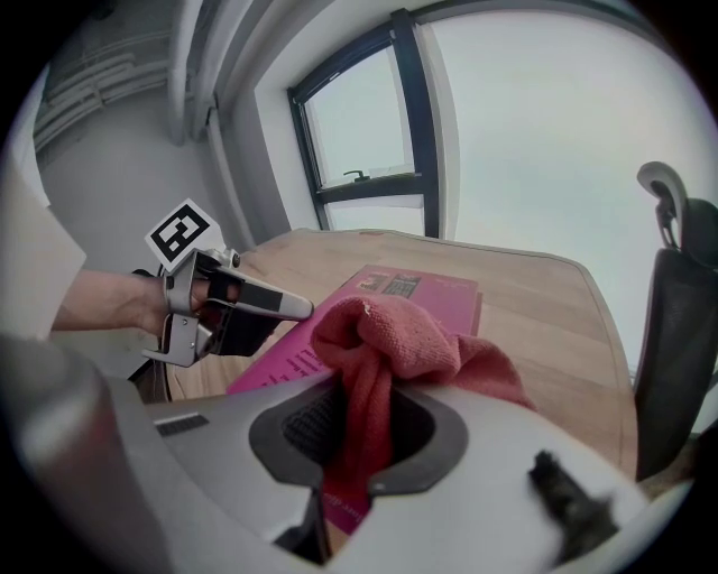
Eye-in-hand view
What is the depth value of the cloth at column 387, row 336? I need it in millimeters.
About 75mm.

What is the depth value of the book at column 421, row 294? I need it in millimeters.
About 177mm.

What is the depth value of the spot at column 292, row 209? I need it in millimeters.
About 1137mm.

